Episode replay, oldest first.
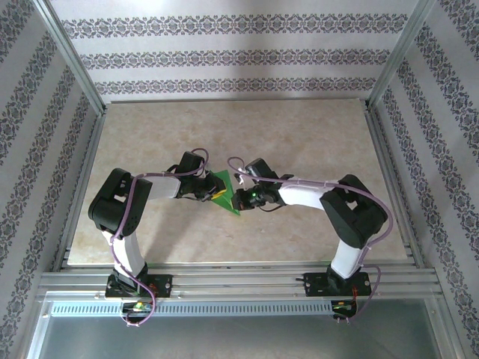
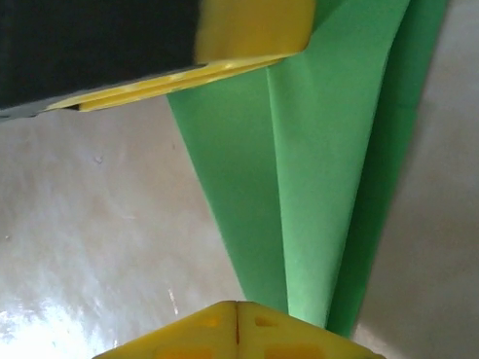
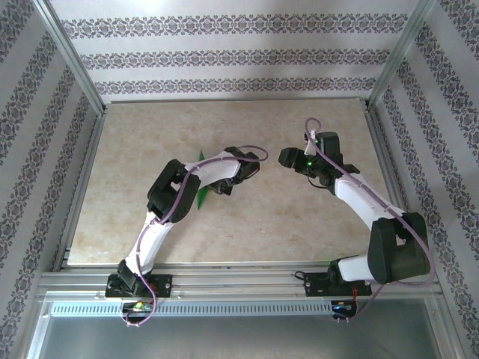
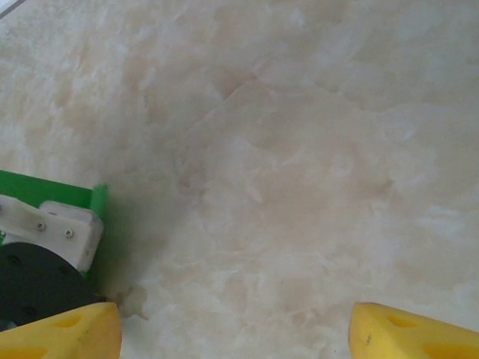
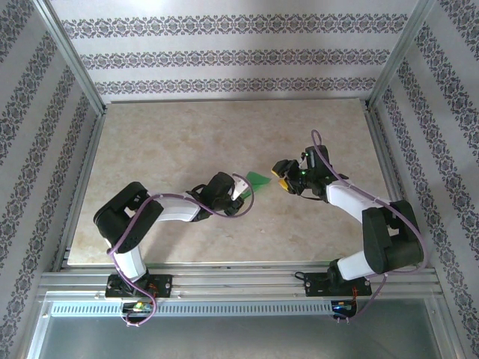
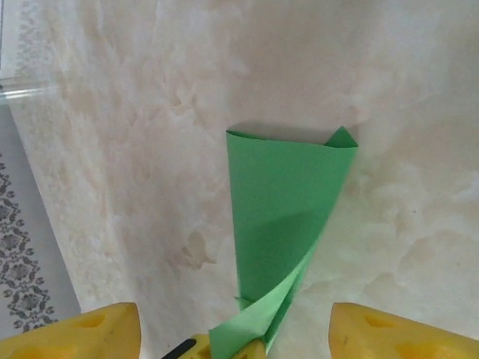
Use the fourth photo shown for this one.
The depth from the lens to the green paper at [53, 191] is 31.4 cm.
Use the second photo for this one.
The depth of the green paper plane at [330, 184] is 10.4 cm.
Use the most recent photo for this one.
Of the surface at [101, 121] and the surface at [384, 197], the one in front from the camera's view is the surface at [384, 197].
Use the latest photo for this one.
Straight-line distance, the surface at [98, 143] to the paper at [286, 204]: 26.5 cm.
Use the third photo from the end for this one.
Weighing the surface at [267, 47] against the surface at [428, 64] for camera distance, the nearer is the surface at [428, 64].
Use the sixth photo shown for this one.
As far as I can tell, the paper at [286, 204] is 19.2 cm from the camera.
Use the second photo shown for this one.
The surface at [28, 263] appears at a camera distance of 21.4 cm.
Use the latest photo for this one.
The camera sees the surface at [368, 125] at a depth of 14.8 cm.
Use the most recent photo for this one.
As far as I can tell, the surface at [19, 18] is 50.3 cm from the camera.
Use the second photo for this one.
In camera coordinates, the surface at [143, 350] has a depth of 6.7 cm.
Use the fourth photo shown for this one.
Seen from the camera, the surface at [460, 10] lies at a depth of 21.2 cm.
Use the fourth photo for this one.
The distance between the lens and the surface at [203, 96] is 31.6 cm.
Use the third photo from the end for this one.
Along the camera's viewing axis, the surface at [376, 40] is 23.7 cm out.
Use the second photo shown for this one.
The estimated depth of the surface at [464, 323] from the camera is 9.0 cm.
